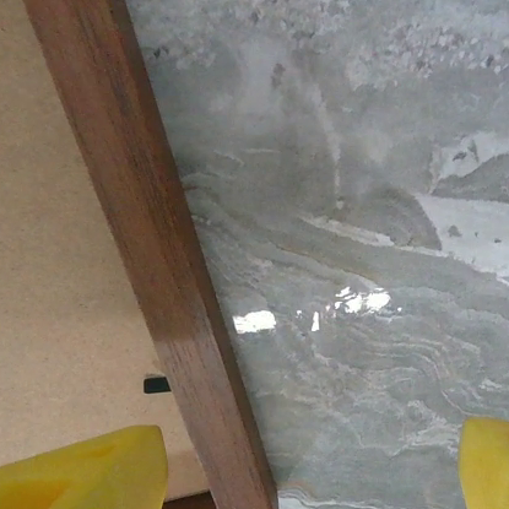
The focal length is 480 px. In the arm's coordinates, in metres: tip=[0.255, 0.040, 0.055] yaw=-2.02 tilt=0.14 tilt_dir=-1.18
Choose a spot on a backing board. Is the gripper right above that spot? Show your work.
Backing board: at (10, 238)
Where the gripper would land: (295, 337)
Gap right in the image ≈ -0.070 m
Gap up in the image ≈ 0.033 m
Image right, in the arm's axes = (cos(yaw), sin(yaw)) = (cos(-2.02), sin(-2.02)) = (-0.434, -0.901)
Image up, in the arm's axes = (-sin(yaw), cos(yaw)) = (0.901, -0.434)
Move = gap right × image right + gap up × image up = -0.070 × (-0.434, -0.901) + 0.033 × (0.901, -0.434) = (0.060, 0.049) m
Goal = tip + move = (0.255, 0.040) + (0.060, 0.049) = (0.315, 0.089) m
Length of the move = √(0.060² + 0.049²) = 0.077 m
Lined up (within 0.02 m)? 0.077 ≥ 0.02, so no
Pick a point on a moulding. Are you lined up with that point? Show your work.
Moulding: at (158, 263)
Where the gripper would land: (295, 337)
Gap right in the image ≈ -0.032 m
Gap up in the image ≈ 0.029 m
Image right, in the arm's axes = (cos(yaw), sin(yaw)) = (cos(-2.02), sin(-2.02)) = (-0.434, -0.901)
Image up, in the arm's axes = (-sin(yaw), cos(yaw)) = (0.901, -0.434)
Move = gap right × image right + gap up × image up = -0.032 × (-0.434, -0.901) + 0.029 × (0.901, -0.434) = (0.040, 0.016) m
Goal = tip + move = (0.255, 0.040) + (0.040, 0.016) = (0.295, 0.056) m
Length of the move = √(0.040² + 0.016²) = 0.043 m
Lined up (within 0.02 m)? 0.043 ≥ 0.02, so no
